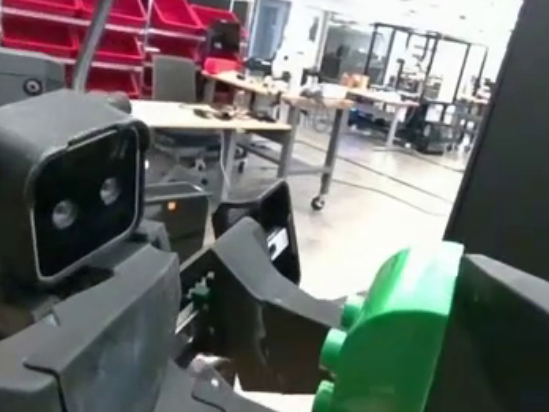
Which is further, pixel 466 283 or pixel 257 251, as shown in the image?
pixel 257 251

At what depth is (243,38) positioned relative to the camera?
5120 millimetres

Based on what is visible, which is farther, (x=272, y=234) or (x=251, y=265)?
(x=272, y=234)

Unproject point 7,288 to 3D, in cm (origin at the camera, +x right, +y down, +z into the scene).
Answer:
(-8.5, 2.6, 16.0)

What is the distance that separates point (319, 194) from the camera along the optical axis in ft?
15.01

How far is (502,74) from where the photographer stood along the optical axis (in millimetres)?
1481

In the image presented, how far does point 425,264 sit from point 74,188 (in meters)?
0.10

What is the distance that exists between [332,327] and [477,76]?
6495mm

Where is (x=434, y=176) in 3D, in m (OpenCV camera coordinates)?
(1.890, -0.356, 5.995)

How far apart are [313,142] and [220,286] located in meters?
5.36

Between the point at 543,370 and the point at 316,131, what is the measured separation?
5653 millimetres

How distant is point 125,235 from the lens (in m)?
0.18

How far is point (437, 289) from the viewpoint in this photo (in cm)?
10.5

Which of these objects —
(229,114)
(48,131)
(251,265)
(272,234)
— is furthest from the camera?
(229,114)

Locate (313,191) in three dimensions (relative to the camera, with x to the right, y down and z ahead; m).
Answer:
(0.364, -0.136, 4.801)

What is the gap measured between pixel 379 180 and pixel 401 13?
2077 millimetres

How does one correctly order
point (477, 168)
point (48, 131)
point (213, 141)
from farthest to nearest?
point (213, 141) > point (477, 168) > point (48, 131)

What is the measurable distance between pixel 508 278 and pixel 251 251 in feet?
0.34

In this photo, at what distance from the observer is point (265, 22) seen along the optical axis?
18.680 feet

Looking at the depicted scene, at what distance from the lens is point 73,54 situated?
13.807ft

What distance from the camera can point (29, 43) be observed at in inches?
159.81

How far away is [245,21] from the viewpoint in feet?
18.00

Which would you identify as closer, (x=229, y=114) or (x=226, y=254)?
(x=226, y=254)
